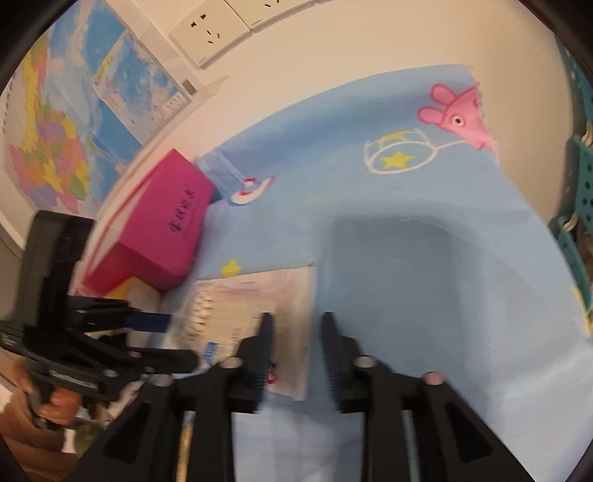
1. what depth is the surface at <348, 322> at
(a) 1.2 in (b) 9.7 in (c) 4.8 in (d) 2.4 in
c
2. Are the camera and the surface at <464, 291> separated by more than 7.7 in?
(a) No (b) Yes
a
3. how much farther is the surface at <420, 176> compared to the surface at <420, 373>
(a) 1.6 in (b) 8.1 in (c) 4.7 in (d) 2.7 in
d
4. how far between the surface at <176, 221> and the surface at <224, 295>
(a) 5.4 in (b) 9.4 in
a
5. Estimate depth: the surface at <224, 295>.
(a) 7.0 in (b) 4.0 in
a
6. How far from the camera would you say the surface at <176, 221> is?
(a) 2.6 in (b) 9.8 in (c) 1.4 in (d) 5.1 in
b
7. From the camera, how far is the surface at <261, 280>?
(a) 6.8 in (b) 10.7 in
a
